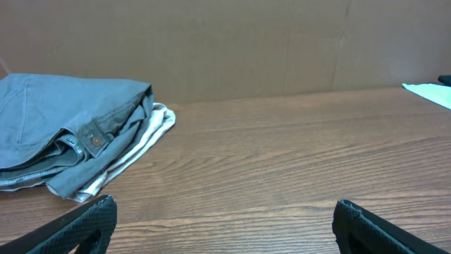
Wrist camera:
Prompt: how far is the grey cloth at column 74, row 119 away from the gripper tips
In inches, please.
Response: 11.9 inches

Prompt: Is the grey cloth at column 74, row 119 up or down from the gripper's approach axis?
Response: down

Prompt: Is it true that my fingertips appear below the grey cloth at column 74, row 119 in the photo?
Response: yes

